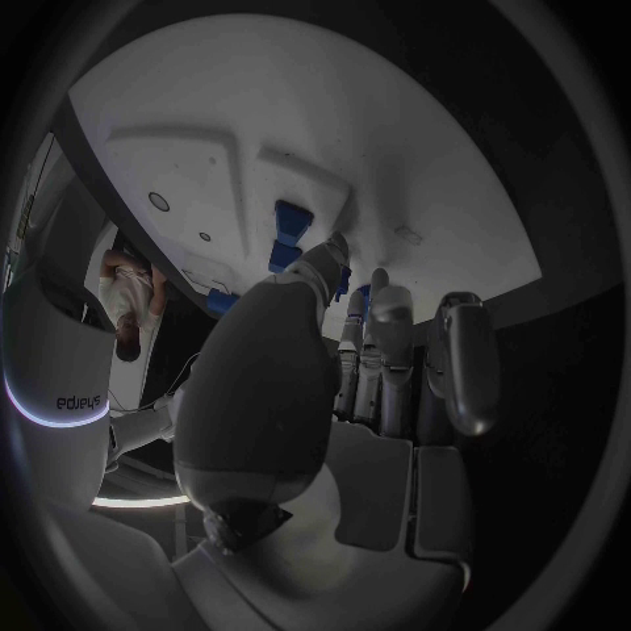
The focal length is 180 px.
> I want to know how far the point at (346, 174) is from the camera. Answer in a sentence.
The estimated depth of the point at (346, 174) from the camera is 8.1 cm.
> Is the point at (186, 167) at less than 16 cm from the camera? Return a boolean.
true
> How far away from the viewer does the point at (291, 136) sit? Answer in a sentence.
The depth of the point at (291, 136) is 6.9 cm.
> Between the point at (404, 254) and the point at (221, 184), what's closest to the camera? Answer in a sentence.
In the comparison between the point at (404, 254) and the point at (221, 184), the closer to the camera is the point at (221, 184).
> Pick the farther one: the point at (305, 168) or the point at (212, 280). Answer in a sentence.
Between the point at (305, 168) and the point at (212, 280), the object deeper in the scene is the point at (212, 280).
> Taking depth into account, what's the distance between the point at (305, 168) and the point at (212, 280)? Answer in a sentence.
The distance separating the point at (305, 168) and the point at (212, 280) is roughly 17.9 cm.
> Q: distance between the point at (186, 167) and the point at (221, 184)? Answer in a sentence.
As the crow flies, the point at (186, 167) to the point at (221, 184) is 2.7 cm.
